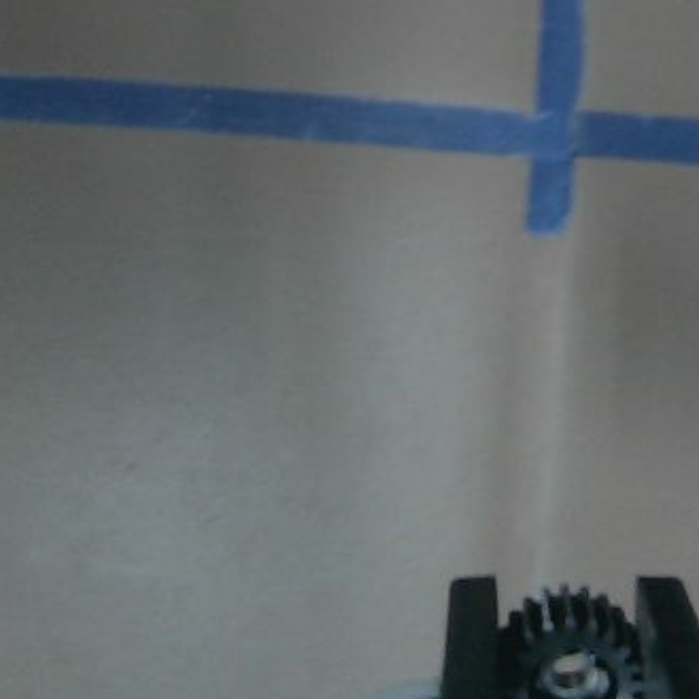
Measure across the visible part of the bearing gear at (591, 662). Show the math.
Actual span: about 1.7 cm
Edges: (514, 673), (639, 656)
Apparent span = sqrt((639 - 514)^2 + (673 - 656)^2) = 126 px
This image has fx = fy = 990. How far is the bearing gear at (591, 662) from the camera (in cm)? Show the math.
Distance = focal length * actual span / apparent span = 990 * 1.7 / 126 = 13.4 cm
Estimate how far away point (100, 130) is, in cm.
21.3
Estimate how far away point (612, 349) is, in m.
0.22
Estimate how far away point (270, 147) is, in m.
0.21
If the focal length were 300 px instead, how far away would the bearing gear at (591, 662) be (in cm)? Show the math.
Distance = focal length * actual span / apparent span = 300 * 1.7 / 126 = 4.0 cm
